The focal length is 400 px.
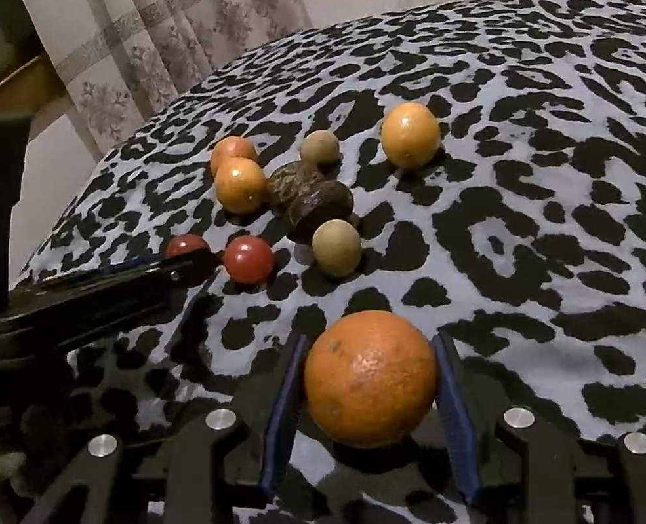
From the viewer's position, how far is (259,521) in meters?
0.130

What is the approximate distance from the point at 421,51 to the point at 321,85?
0.359 feet

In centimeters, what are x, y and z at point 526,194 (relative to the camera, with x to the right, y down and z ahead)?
(10.7, -3.6, 19.2)

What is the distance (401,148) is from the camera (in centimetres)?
22.9

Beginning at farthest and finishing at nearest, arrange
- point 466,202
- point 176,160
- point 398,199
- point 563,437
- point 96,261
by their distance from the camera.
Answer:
point 176,160 → point 96,261 → point 398,199 → point 466,202 → point 563,437

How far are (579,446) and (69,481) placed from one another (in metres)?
0.104

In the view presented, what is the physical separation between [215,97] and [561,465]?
0.520m

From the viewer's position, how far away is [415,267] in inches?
7.54

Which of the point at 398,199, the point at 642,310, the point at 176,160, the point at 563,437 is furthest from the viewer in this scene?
the point at 176,160

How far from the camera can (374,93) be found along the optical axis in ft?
1.048

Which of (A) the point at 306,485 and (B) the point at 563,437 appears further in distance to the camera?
(A) the point at 306,485

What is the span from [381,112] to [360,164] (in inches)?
2.43

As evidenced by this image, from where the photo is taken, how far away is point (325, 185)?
0.210 metres

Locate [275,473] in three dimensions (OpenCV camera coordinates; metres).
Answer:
(-0.010, 0.043, 0.073)

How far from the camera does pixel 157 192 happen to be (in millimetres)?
357

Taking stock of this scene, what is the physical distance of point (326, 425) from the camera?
10.8 centimetres

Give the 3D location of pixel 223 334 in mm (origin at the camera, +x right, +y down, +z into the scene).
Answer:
(-54, 39, 211)

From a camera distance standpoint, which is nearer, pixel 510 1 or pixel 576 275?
pixel 576 275

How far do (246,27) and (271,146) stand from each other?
32.29 inches

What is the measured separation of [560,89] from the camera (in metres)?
0.237

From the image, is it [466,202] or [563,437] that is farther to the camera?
[466,202]

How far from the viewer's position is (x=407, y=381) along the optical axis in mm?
104

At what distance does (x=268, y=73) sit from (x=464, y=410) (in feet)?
1.628
